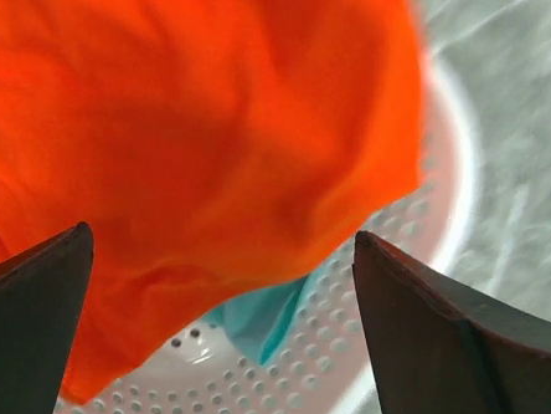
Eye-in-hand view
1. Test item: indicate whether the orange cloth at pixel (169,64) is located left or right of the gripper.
For the orange cloth, it's left.
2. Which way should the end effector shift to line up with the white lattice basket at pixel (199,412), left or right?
That's left.
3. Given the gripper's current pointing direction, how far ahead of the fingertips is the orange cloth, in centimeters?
About 7.7 centimeters.
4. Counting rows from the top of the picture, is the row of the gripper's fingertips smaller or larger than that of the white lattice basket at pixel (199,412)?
The row number is smaller for the gripper's fingertips.
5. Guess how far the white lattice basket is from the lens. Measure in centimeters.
Looks like 26.1 centimeters.
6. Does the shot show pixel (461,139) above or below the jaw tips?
In the shot, pixel (461,139) is above the jaw tips.
